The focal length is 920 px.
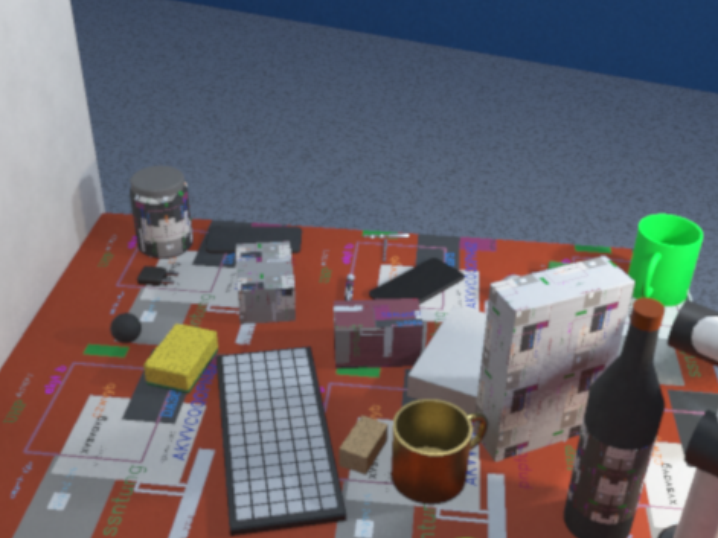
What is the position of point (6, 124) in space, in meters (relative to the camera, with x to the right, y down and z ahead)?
(-0.460, -0.189, 1.208)

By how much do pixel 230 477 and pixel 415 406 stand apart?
0.229 meters

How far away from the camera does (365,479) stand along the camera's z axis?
1.080 metres

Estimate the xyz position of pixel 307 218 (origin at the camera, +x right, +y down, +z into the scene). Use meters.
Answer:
(-0.168, -0.163, 2.981)

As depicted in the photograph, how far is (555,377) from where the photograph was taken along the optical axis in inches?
41.85

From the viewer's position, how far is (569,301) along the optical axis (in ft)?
3.284

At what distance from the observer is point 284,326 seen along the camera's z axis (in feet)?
4.327

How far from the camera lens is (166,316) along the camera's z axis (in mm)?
1336

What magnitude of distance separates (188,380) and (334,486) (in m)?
0.258

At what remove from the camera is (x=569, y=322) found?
3.347ft

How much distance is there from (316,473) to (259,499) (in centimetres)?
7.5

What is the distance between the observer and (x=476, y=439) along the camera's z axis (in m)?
1.097

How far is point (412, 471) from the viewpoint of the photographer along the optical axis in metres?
1.028

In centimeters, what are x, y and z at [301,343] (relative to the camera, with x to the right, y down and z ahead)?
(-8.1, 10.5, 128.8)

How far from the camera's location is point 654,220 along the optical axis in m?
1.386
